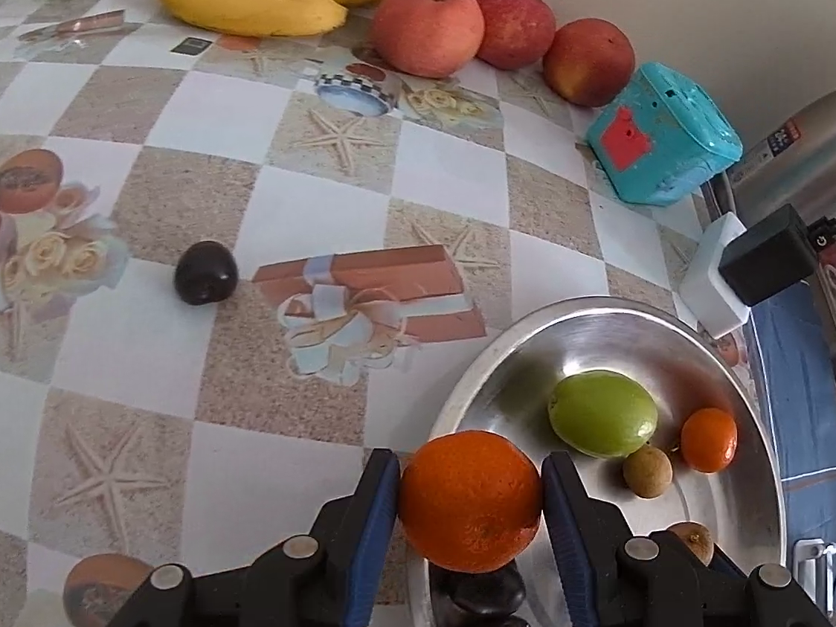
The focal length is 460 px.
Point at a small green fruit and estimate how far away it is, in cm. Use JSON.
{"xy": [599, 413], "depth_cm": 18.6}
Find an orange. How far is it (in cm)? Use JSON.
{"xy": [467, 490], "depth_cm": 10.5}
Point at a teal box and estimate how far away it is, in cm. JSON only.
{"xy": [662, 137], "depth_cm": 25.7}
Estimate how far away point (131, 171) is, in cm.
16.3
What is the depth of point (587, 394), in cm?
18.8
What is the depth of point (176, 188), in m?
0.171
